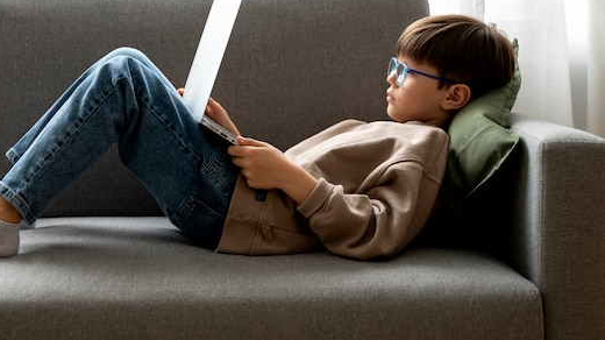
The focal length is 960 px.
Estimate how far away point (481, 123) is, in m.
1.875
